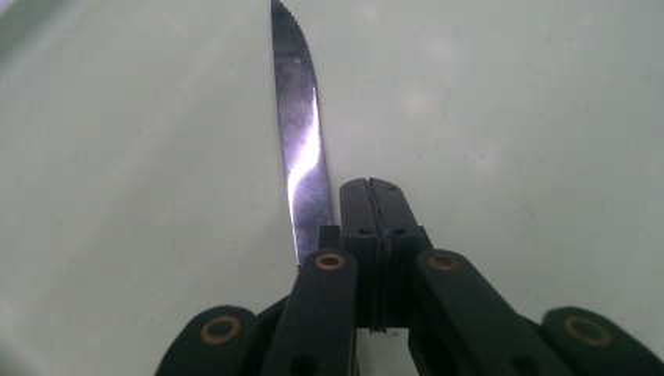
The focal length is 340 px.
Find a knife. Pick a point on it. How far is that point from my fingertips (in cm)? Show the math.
Where the fingertips would meet: at (363, 207), depth ≈ 11.2 cm
Knife: at (310, 207), depth ≈ 11.3 cm
Ahead = object depth − fingertip depth = 11.3 − 11.2 = 0.1 cm
Right of the fingertips ≈ -1.7 cm
Down from the fingertips ≈ 0.0 cm
Total distance = √(ahead² + right² + down²) = √(0.1² + (-1.7)² + 0.0²) = 1.7 cm
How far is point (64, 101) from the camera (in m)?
0.126
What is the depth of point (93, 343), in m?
0.104
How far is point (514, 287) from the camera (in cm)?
11.1
